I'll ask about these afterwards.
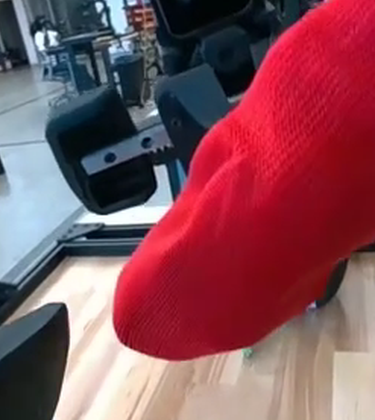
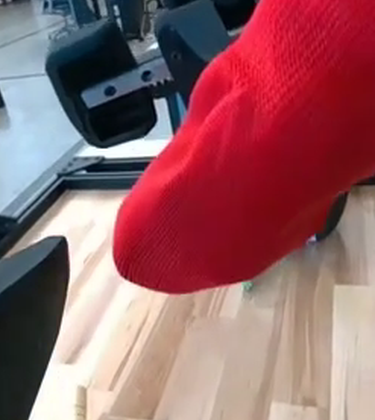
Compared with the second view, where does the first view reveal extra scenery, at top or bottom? top
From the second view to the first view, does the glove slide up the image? no
